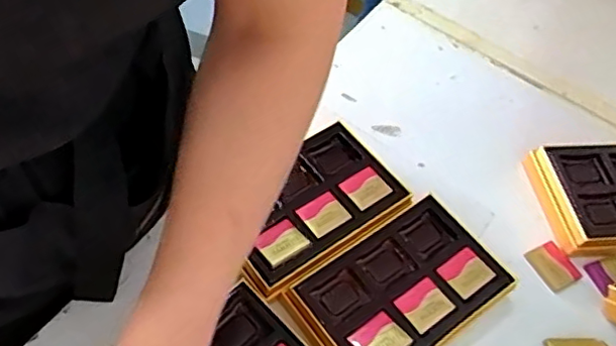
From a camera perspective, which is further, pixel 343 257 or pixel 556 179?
pixel 556 179

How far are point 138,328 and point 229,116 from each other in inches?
5.20

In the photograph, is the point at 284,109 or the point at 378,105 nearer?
the point at 284,109

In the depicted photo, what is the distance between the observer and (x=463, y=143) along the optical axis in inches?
25.12

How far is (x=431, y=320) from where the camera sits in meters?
0.477

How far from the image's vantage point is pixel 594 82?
0.756 meters

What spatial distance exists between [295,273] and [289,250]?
0.020 meters

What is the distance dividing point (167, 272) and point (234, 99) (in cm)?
10.8

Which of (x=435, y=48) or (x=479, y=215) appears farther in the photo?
(x=435, y=48)

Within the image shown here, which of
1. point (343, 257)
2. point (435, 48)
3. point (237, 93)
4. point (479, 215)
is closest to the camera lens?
point (237, 93)

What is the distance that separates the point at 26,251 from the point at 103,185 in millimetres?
66

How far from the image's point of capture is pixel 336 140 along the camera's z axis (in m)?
0.564

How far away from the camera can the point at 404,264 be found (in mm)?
506

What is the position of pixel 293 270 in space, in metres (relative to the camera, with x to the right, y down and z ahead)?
(-0.013, 0.079, 0.477)

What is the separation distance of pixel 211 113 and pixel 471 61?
1.556 feet

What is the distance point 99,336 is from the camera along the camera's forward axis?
0.443 meters

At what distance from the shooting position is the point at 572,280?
55.8 cm

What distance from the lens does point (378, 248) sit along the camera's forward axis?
1.682 feet

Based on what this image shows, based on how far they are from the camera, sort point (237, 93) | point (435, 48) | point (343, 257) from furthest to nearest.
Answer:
point (435, 48), point (343, 257), point (237, 93)

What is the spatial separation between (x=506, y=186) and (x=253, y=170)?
371 millimetres

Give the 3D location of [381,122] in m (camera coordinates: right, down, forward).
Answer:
(0.074, -0.053, 0.628)

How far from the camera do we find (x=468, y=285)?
1.657 ft

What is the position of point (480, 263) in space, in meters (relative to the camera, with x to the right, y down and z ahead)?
(0.140, 0.075, 0.519)
